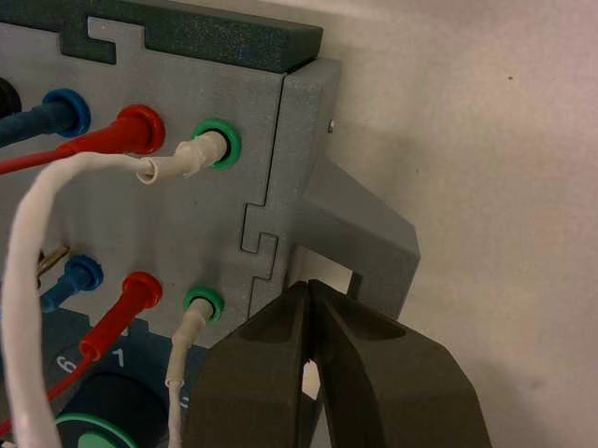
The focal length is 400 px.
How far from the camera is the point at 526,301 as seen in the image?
145 mm

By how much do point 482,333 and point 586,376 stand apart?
0.041 m

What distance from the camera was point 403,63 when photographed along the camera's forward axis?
12.2 cm

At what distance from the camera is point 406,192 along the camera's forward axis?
0.452ft

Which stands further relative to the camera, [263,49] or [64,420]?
[64,420]

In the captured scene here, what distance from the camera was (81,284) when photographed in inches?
4.95

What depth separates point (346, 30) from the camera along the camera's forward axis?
0.120 meters

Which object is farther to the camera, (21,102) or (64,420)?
(64,420)

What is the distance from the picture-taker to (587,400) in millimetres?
157

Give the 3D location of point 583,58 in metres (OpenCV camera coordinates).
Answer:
(0.079, -0.046, 0.114)

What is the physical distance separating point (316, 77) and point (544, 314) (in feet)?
0.389

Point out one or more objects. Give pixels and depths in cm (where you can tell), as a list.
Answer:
- wires (33, 253)
- handle (363, 234): 10.6 cm

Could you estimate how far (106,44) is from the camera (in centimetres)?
9.5

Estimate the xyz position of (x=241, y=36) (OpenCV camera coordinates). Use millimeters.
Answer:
(-13, -43, 90)

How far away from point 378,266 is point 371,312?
0.042ft

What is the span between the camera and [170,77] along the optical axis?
0.314 feet

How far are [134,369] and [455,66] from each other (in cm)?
15.6

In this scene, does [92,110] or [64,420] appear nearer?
[92,110]
